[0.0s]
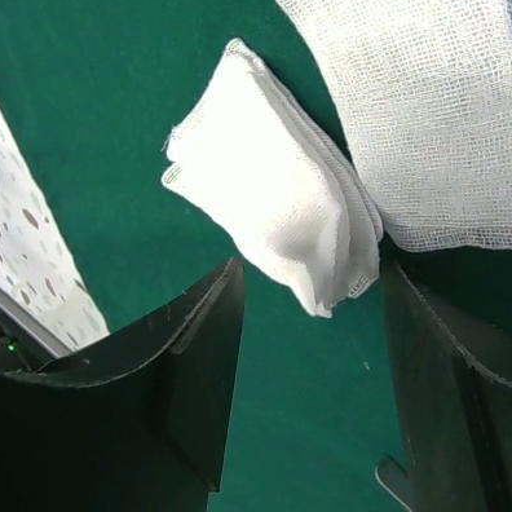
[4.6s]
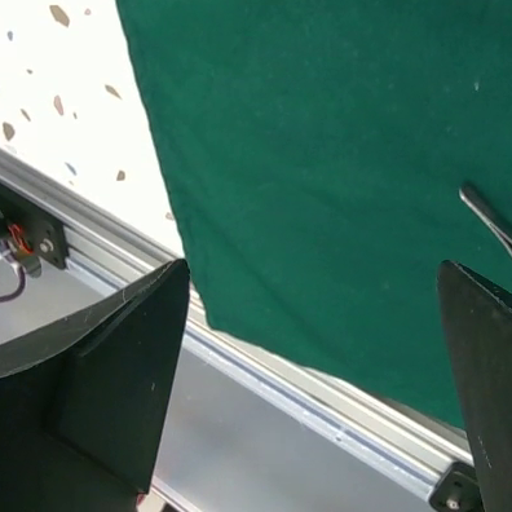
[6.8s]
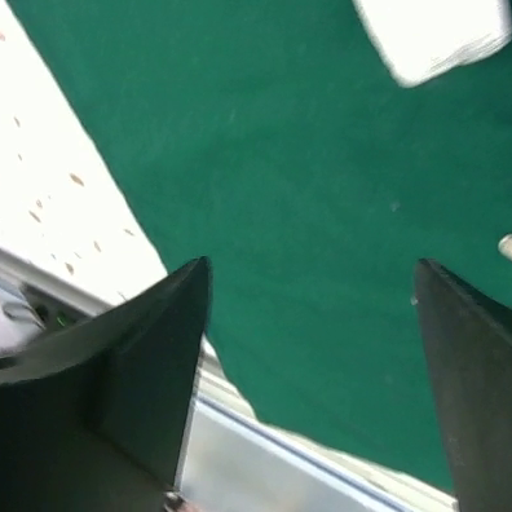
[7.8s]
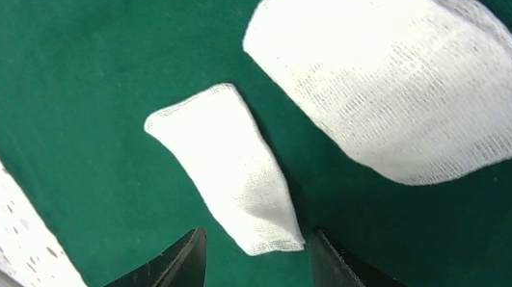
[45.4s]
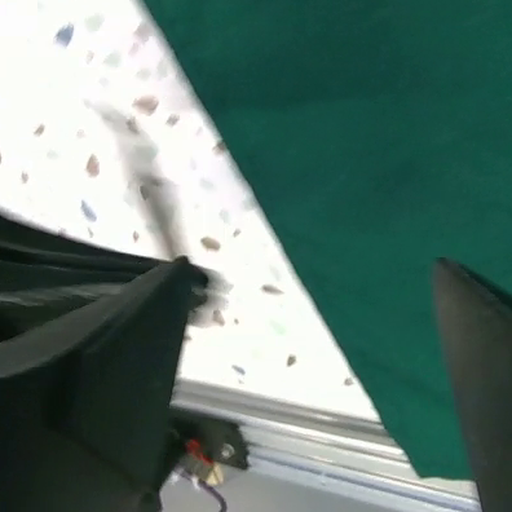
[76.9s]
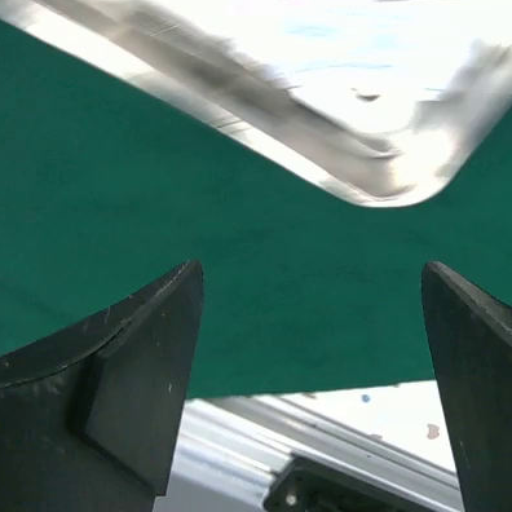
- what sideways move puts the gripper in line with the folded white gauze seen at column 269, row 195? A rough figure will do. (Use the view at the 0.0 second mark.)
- Left: 1 centimetre.
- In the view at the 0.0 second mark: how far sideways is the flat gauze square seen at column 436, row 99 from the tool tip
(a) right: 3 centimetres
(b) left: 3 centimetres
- (a) right: 3 centimetres
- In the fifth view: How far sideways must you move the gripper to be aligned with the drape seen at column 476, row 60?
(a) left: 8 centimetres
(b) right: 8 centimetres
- (b) right: 8 centimetres
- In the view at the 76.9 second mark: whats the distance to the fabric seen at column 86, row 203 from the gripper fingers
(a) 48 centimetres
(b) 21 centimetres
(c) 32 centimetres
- (b) 21 centimetres
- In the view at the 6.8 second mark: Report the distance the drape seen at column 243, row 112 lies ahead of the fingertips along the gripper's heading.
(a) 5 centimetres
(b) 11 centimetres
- (b) 11 centimetres
